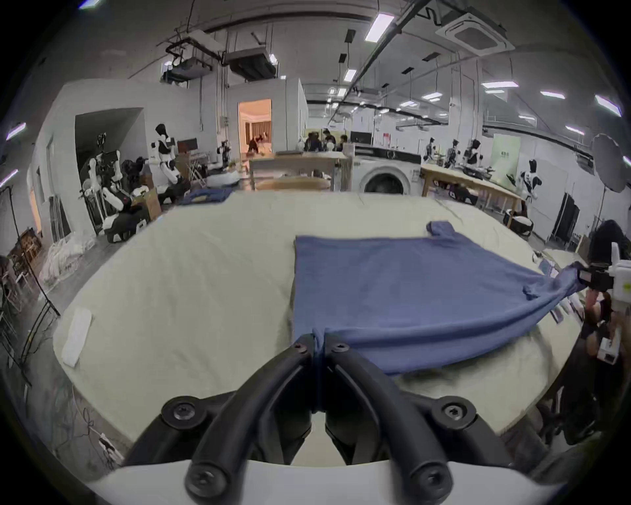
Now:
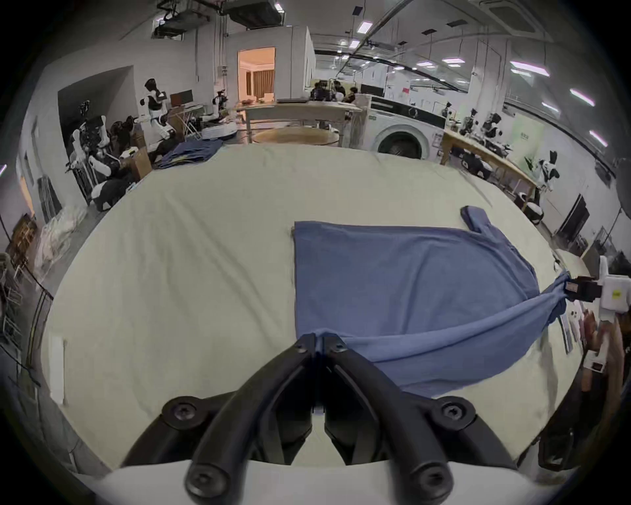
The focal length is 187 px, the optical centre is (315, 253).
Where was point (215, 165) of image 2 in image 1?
[229, 205]
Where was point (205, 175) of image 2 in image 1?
[224, 211]
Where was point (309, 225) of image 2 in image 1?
[307, 238]
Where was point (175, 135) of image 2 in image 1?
[182, 181]
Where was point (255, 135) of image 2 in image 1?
[258, 184]
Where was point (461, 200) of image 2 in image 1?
[430, 217]
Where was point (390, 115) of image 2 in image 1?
[372, 159]
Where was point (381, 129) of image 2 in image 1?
[365, 173]
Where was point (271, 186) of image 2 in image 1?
[277, 219]
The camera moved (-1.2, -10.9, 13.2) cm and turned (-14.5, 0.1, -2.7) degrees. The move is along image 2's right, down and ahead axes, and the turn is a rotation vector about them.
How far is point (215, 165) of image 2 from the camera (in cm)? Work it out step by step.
Same point in image 1: (229, 205)
Lens distortion: too large to triangulate
Estimated depth ≈ 55.0 cm
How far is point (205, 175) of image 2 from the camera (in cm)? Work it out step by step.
Same point in image 1: (224, 211)
Lens distortion: too large to triangulate
Estimated depth ≈ 49.5 cm
